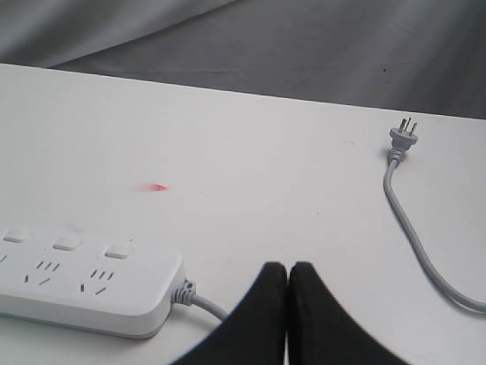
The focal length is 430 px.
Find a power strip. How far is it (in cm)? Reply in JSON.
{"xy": [93, 283], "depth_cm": 30.0}
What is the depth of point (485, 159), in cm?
55.3
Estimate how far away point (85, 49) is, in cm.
120.8
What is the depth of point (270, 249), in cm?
38.9
